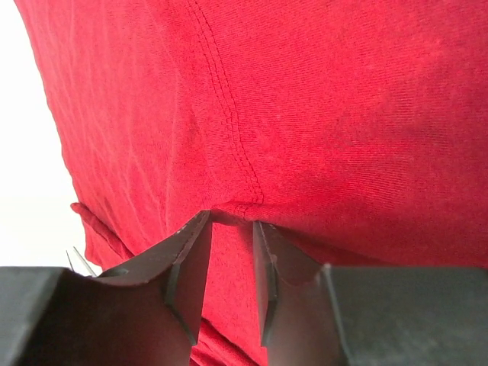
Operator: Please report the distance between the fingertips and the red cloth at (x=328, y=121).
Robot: 7.0 cm.
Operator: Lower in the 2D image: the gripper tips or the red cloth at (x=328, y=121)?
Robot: The gripper tips.
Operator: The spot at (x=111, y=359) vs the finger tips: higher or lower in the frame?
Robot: Lower.
